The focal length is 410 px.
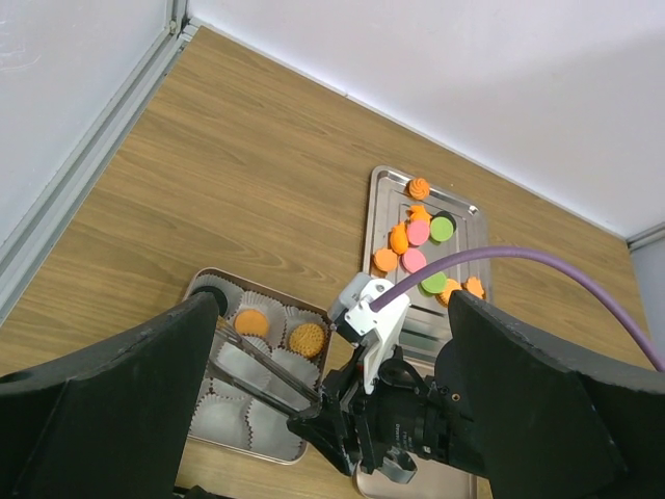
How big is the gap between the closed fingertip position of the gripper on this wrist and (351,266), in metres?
0.473

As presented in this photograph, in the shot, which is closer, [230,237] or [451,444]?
[451,444]

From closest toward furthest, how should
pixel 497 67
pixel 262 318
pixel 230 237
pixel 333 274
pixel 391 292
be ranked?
pixel 391 292 < pixel 262 318 < pixel 230 237 < pixel 333 274 < pixel 497 67

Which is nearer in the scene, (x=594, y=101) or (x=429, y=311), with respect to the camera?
(x=429, y=311)

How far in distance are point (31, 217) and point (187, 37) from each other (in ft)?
1.352

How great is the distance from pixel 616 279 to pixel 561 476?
1.024 meters

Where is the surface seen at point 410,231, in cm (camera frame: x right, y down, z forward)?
(12.5, -3.5, 67.9)

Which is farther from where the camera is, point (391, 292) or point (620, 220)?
point (620, 220)

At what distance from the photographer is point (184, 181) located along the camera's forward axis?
0.566m

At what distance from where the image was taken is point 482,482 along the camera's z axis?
55.3 centimetres

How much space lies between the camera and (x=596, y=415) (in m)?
0.064

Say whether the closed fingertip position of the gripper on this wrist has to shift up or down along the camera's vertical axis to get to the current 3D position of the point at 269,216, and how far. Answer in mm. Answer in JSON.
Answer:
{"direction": "up", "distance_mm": 70}

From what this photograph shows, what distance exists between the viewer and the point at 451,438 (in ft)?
0.875

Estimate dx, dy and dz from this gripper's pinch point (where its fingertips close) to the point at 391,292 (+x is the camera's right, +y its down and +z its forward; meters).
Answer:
(0.035, 0.007, 0.099)

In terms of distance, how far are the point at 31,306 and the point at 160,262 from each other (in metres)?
0.137

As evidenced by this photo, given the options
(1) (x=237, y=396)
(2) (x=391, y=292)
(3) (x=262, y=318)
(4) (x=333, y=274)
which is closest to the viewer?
(2) (x=391, y=292)

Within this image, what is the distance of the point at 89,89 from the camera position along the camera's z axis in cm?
54.4

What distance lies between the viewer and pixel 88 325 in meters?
0.442

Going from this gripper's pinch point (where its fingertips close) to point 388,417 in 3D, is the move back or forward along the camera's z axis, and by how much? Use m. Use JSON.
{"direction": "forward", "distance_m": 0.139}

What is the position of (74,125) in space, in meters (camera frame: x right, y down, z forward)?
(-0.352, -0.171, 0.540)

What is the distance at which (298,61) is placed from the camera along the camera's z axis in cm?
76.5

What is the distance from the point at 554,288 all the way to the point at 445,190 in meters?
0.295

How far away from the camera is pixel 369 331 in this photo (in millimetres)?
261

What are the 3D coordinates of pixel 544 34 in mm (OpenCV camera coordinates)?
(339, -353, 652)

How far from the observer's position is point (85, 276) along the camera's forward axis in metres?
0.462

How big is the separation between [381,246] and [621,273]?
0.648 meters

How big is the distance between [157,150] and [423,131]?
0.523m
